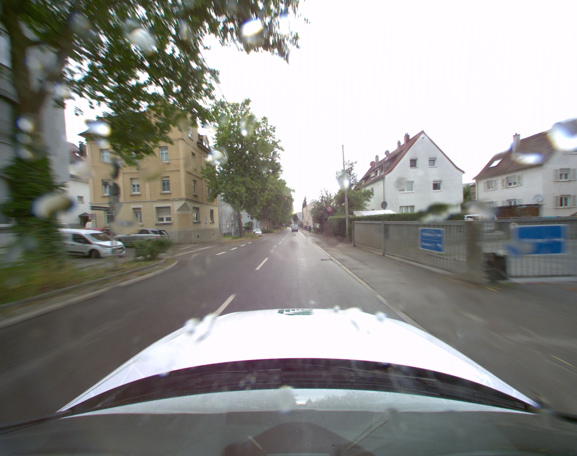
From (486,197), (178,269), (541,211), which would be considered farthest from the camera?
(486,197)

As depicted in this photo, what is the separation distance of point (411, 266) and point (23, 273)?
10.1m

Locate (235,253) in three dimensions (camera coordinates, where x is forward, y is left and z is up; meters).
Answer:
(13.43, 3.56, -1.66)

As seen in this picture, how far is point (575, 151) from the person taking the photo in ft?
75.3

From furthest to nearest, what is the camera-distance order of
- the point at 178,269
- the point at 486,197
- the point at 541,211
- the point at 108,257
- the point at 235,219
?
the point at 235,219
the point at 486,197
the point at 541,211
the point at 108,257
the point at 178,269

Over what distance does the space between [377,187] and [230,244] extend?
19413 mm

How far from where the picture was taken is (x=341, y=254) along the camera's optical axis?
1159 centimetres

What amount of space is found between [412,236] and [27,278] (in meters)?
10.6

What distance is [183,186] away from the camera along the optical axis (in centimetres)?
2341

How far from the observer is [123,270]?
267 inches

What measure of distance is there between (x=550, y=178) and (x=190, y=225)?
39372 millimetres

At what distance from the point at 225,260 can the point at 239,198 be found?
13.0 m

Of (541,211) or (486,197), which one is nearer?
(541,211)

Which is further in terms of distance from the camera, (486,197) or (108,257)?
(486,197)

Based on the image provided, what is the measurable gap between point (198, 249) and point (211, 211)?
48.7 ft

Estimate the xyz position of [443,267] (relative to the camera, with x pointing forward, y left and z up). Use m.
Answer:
(6.29, -4.41, -1.17)

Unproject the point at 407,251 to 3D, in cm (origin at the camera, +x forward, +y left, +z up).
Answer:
(835, -445, -94)

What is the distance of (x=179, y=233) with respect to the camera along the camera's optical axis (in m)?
23.7

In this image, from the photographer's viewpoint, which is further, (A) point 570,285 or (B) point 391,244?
(B) point 391,244

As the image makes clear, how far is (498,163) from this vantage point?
29082mm

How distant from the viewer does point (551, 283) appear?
4.94 metres

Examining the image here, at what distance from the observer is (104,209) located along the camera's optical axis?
446 inches

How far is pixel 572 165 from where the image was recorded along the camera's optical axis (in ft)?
75.2
